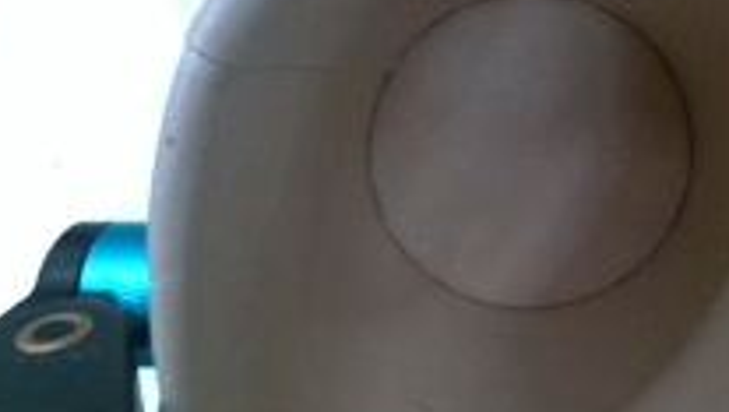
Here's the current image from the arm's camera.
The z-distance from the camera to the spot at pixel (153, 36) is 0.401 m.
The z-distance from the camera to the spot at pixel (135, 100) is 0.408 m.
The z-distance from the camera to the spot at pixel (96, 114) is 0.415 m.
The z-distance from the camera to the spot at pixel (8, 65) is 0.428 m.
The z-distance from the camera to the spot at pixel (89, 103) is 0.416 m.
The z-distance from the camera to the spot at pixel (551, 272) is 0.170 m.
